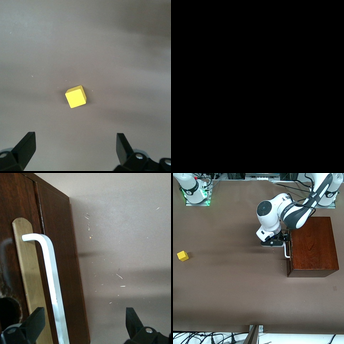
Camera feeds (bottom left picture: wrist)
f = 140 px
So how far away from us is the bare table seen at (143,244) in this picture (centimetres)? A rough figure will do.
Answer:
27 centimetres
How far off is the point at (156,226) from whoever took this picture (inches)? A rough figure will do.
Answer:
10 inches
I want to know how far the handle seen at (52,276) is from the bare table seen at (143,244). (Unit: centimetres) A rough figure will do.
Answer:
19 centimetres
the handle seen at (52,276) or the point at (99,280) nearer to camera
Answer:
the handle seen at (52,276)
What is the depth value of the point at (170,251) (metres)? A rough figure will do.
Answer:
0.25 metres
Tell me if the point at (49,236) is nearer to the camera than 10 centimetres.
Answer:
nope
